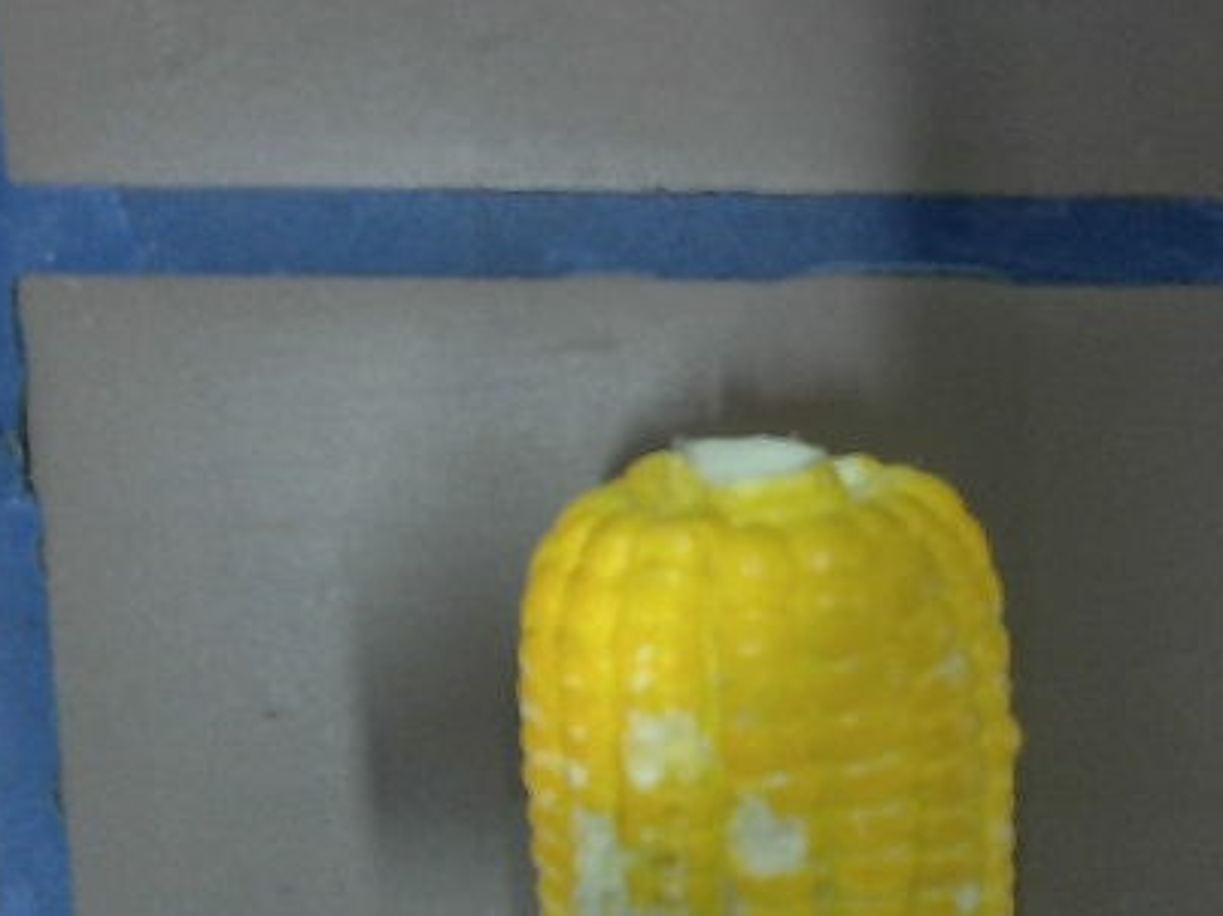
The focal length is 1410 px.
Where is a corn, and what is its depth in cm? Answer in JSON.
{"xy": [769, 726], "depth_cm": 12.5}
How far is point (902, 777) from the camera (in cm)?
12.8
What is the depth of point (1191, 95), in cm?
15.7
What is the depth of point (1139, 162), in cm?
15.9
